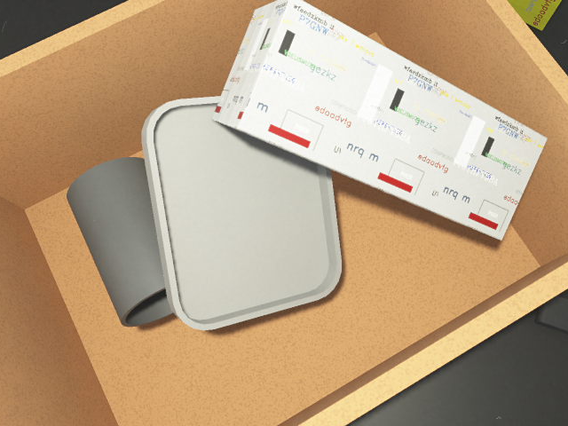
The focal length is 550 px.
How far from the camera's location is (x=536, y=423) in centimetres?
43.6

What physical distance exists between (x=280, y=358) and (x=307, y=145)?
0.748 feet

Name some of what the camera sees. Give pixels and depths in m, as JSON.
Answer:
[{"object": "mug", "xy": [122, 237], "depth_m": 0.364}, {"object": "box", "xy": [376, 117], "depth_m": 0.308}, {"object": "tray", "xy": [236, 218], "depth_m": 0.366}, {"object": "plug", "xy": [566, 314], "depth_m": 0.447}]

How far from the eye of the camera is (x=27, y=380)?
353 mm

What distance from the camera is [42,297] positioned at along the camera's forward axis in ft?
1.460

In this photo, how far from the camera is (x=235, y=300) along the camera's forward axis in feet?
1.212

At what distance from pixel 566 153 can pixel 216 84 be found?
0.955 ft

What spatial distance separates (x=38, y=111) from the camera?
1.332ft

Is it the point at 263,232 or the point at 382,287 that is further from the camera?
the point at 382,287

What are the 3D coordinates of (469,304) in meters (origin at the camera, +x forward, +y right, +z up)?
(0.464, 0.159, -0.079)

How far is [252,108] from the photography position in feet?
0.935

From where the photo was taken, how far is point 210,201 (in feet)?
1.174

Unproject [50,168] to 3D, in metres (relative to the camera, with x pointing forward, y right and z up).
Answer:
(0.475, -0.198, 0.038)

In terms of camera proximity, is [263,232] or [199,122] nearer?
[199,122]

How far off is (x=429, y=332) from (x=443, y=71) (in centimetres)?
22.2

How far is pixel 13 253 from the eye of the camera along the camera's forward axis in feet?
1.438

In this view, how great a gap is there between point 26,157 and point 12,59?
0.104m
